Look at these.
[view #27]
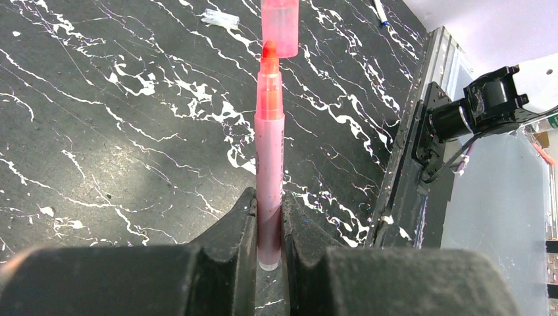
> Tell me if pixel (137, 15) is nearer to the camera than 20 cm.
No
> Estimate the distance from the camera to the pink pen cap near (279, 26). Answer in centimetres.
I'd say 8.8 cm.
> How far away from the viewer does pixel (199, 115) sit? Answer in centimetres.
I'd say 29.4 cm.
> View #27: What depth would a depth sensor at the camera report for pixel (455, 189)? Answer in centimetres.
Looks like 51.5 cm.
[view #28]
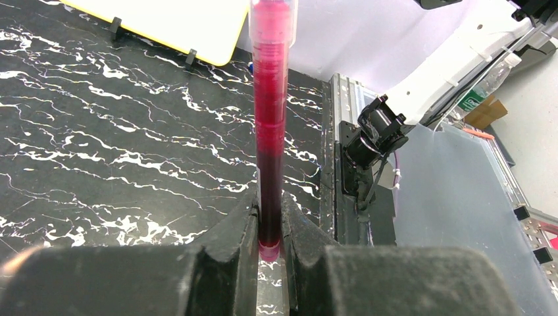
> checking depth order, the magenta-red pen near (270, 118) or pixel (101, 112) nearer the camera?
The magenta-red pen near (270, 118), it seems.
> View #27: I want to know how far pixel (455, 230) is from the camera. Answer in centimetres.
Roughly 48.6 cm.
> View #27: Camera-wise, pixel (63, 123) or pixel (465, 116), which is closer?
Pixel (63, 123) is in front.
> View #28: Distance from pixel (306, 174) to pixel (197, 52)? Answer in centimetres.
Roughly 32.8 cm in a straight line.
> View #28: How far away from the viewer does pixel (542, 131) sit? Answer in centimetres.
Maybe 220.8 cm.
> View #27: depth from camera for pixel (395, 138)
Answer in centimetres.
Estimated at 46.1 cm.
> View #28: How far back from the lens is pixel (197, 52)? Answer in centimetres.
It's 57.2 cm away.
